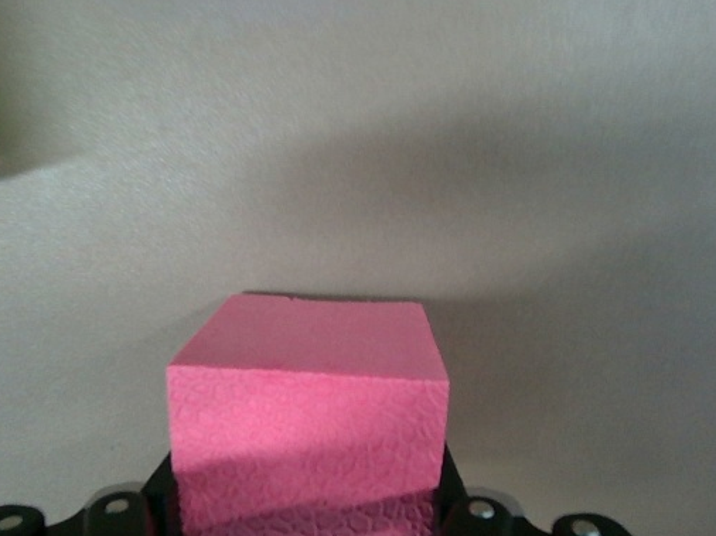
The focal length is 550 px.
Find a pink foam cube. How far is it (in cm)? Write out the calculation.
Position in the image: (307, 406)
Edges: (171, 446), (443, 446)
Size in pixels = 443 - 171 = 272 px
Physical size ~ 6.0 cm
Distance = focal length * physical size / size in pixels = 550 * 6.0 / 272 = 12.1 cm
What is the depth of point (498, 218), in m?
0.175
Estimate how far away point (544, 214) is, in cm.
17.4
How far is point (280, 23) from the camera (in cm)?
16.3
